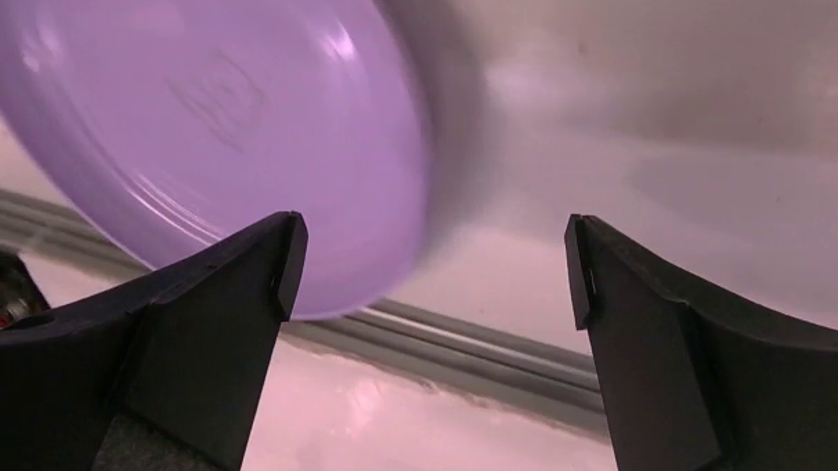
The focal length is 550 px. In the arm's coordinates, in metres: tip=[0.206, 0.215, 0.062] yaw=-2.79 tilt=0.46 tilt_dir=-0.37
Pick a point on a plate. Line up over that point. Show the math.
Plate: pixel (208, 76)
Going straight down, the gripper lands at: (487, 141)
Gap right in the picture ≈ -0.110 m
Gap up in the picture ≈ 0.010 m
Picture right, in the arm's axes = (cos(yaw), sin(yaw)) = (cos(-2.79), sin(-2.79)) = (-0.939, -0.344)
Picture up, in the arm's axes = (-sin(yaw), cos(yaw)) = (0.344, -0.939)
Move = gap right × picture right + gap up × picture up = -0.110 × (-0.939, -0.344) + 0.010 × (0.344, -0.939) = (0.107, 0.028) m
Goal = tip + move = (0.206, 0.215) + (0.107, 0.028) = (0.313, 0.243) m
Length of the move = √(0.107² + 0.028²) = 0.111 m
Lined up already (within 0.02 m)? 0.111 ≥ 0.02, so no
